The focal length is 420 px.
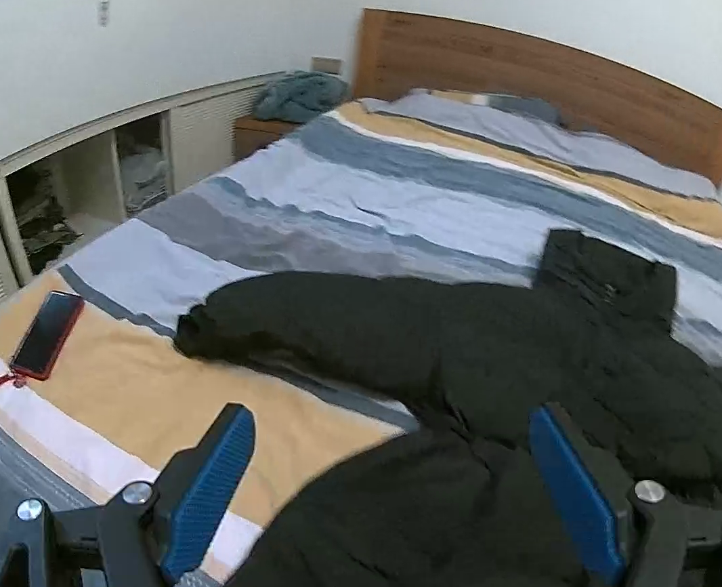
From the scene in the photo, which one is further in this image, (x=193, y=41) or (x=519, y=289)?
(x=193, y=41)

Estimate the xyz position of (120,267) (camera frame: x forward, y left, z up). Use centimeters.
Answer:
(62.6, 41.2, 4.4)

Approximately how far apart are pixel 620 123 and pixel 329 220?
4.830 ft

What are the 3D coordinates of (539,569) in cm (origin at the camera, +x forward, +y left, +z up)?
(26.7, -14.3, -23.1)

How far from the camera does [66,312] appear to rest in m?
0.53

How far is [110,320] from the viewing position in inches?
21.15

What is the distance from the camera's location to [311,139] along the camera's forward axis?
1.20m

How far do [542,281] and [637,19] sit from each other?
153.3 centimetres

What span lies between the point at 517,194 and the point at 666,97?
107.6cm

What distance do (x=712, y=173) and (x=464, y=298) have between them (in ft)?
5.68

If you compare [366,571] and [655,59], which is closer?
[366,571]

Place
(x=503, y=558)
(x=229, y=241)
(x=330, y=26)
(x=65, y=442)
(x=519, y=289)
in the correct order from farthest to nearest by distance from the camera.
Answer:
(x=330, y=26)
(x=229, y=241)
(x=519, y=289)
(x=65, y=442)
(x=503, y=558)

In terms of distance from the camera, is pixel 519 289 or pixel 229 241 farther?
pixel 229 241

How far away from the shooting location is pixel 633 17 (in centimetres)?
121.1

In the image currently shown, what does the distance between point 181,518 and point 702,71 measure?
215.2 centimetres

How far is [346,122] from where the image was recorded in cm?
138.6

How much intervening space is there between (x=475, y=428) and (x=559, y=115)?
1662mm

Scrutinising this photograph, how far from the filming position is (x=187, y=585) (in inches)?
11.16

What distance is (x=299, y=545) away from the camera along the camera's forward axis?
29.9 centimetres

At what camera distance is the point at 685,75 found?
1.23 meters

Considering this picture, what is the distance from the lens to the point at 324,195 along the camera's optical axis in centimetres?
94.2

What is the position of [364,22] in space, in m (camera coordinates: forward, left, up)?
(1.672, 0.007, 1.280)

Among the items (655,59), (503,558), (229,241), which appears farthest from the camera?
(655,59)
